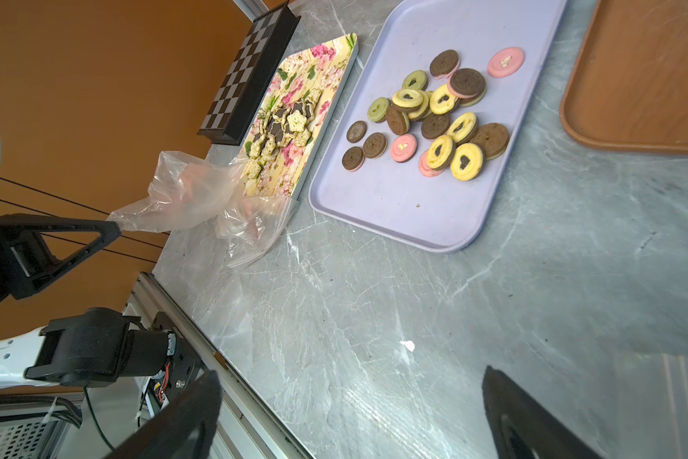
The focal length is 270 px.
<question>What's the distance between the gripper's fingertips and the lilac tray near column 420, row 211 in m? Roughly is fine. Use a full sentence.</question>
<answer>The gap from the gripper tips to the lilac tray near column 420, row 211 is around 0.19 m.</answer>
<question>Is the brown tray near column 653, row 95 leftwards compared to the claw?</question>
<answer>No</answer>
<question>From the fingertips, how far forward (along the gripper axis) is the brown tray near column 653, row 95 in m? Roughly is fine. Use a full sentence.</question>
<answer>For the fingertips to be even with the brown tray near column 653, row 95, the arm must advance 0.15 m.</answer>
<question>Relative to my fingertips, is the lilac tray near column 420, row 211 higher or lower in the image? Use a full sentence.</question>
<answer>The lilac tray near column 420, row 211 is higher in the image.</answer>
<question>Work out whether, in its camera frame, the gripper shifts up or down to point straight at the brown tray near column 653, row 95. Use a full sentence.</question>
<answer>In the gripper's camera frame, the direction toward the brown tray near column 653, row 95 is up.</answer>
